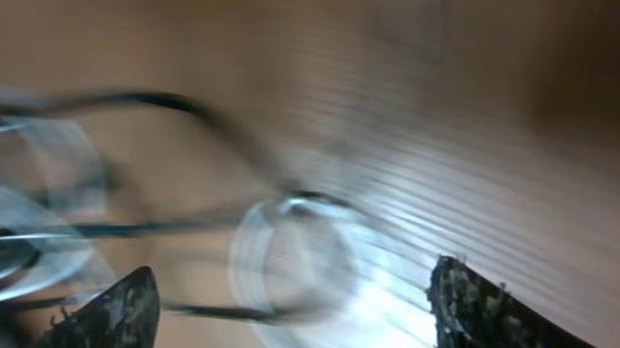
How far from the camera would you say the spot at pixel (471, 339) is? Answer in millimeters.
85 millimeters
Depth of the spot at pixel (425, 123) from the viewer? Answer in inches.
5.8 inches
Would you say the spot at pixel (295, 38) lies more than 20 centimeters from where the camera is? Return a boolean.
False
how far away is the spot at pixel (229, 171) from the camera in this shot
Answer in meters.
0.198 meters
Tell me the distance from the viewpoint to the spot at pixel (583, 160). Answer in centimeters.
12.8 centimeters
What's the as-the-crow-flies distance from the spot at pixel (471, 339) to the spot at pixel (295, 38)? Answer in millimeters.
130 millimeters
